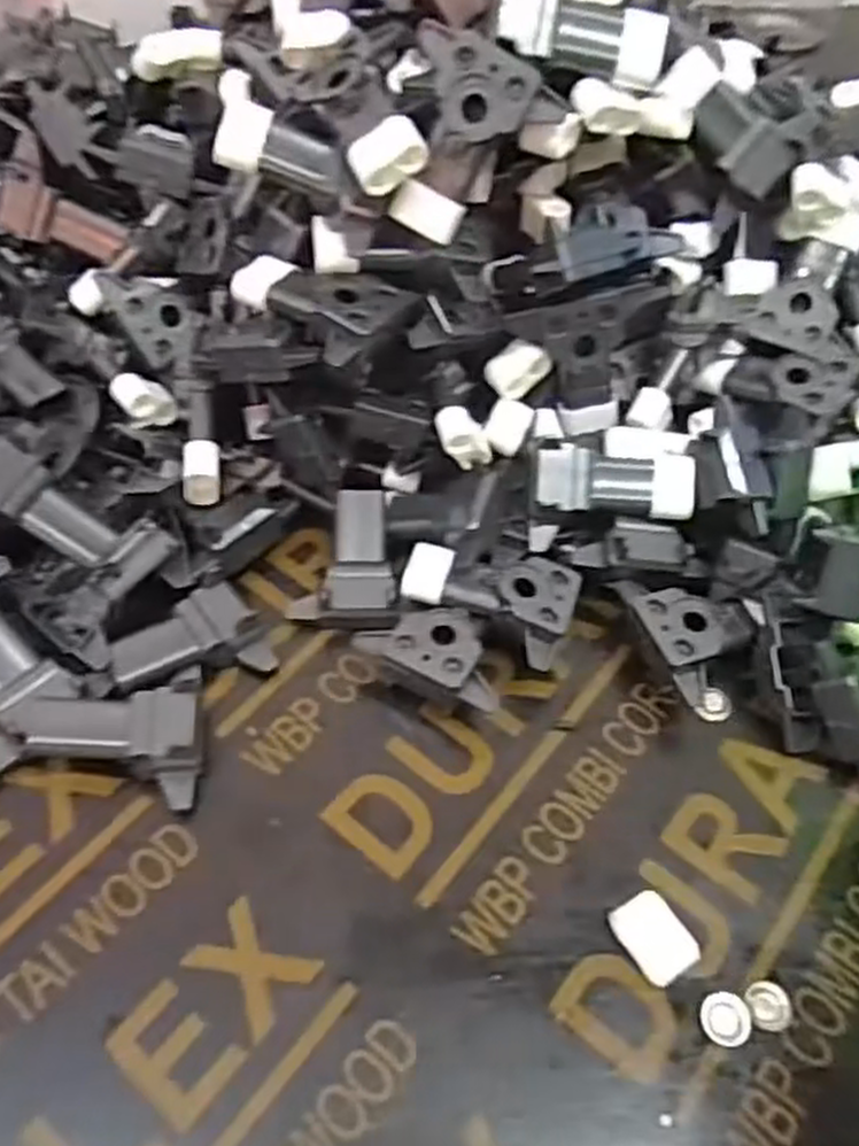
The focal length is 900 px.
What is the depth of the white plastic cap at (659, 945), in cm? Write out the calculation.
Endpoints: (627, 900), (683, 975)
Real size: about 3.0 cm
Size in the image = sqrt((683 - 627)^2 + (975 - 900)^2) = 94 px
Depth = focal length * real size / size in the image = 900 * 3.0 / 94 = 28.7 cm
